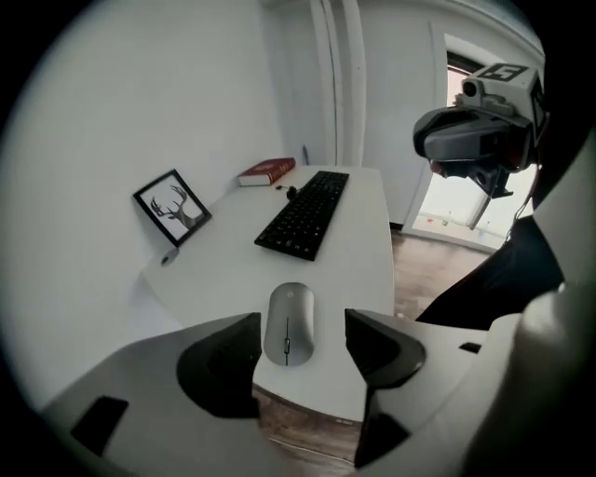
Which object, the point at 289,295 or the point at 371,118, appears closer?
the point at 289,295

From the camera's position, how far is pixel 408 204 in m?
1.11

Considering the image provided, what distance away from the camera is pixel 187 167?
0.36 meters

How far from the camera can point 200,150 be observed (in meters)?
0.39

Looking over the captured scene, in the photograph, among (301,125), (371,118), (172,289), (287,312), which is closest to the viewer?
(287,312)

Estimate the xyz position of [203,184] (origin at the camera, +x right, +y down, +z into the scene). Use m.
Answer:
(-0.351, -0.203, 0.439)

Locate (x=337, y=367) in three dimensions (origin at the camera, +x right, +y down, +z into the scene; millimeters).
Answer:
(45, 151, 130)

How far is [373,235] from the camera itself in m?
0.28

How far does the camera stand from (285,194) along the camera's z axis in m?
0.47

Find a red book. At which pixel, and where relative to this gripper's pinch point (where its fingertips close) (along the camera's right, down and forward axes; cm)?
[266, 171], offset (-14.1, -33.3, 42.6)

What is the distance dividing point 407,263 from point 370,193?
1.01 metres

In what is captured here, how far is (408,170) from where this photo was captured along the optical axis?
922 millimetres

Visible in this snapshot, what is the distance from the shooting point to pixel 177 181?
331 mm

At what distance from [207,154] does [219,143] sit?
0.07 meters

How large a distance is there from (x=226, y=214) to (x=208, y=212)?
0.07m

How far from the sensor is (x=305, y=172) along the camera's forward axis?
609 millimetres

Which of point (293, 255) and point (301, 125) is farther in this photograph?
point (301, 125)

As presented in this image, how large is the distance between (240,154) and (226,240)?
18.78 inches
